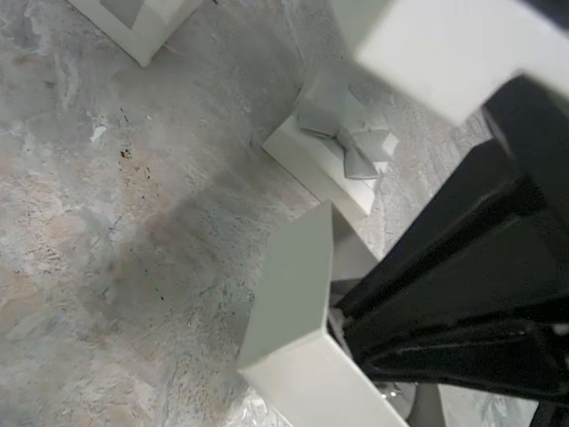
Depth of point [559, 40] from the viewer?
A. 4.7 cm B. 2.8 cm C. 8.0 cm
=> C. 8.0 cm
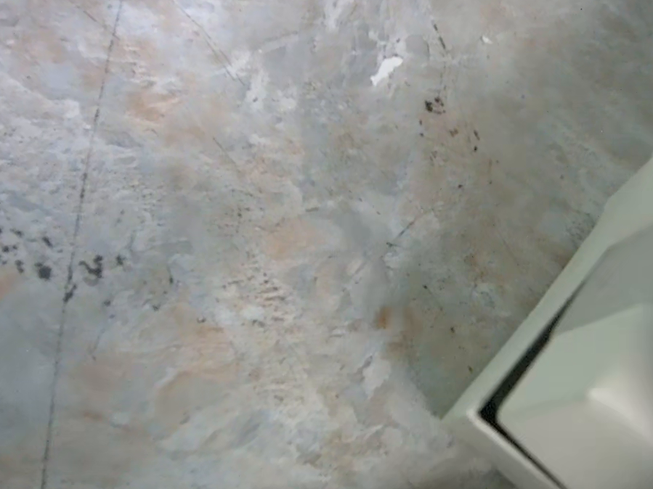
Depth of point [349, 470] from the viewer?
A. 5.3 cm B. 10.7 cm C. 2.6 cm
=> B. 10.7 cm
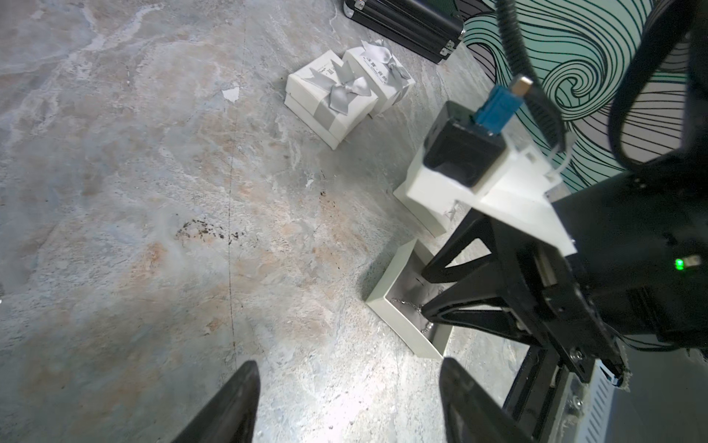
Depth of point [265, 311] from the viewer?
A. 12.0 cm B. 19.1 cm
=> B. 19.1 cm
